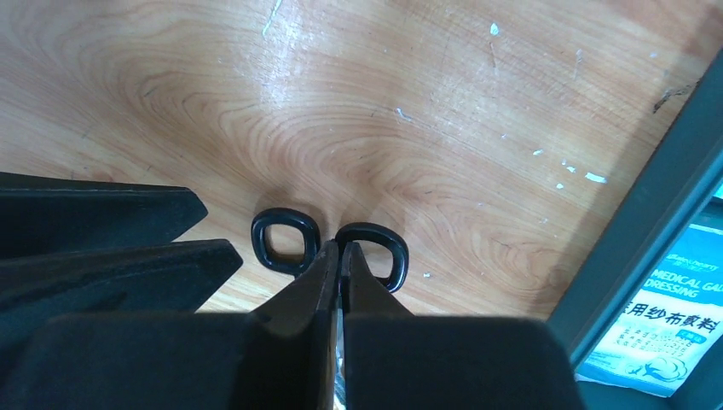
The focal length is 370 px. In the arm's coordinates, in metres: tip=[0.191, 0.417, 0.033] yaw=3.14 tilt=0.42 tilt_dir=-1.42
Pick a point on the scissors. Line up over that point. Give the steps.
Scissors: pixel (360, 231)
Going straight down, the gripper lands at: (345, 238)
Offset right in the picture: about 0.006 m
Offset up in the picture: about 0.005 m
Picture right, in the arm's axes = (cos(yaw), sin(yaw)) = (cos(3.14), sin(3.14)) = (-1.000, 0.002)
Picture up, in the arm's axes = (-sin(yaw), cos(yaw)) = (-0.002, -1.000)
Move = offset right * picture right + offset up * picture up = 0.006 * (-1.000, 0.002) + 0.005 * (-0.002, -1.000) = (-0.006, -0.005) m
Goal = tip + move = (0.191, 0.417) + (-0.006, -0.005) = (0.185, 0.412) m
Length of the move = sqrt((-0.006)^2 + (-0.005)^2) = 0.008 m
Lined up before moving (within 0.02 m)? 0.008 < 0.02, so yes
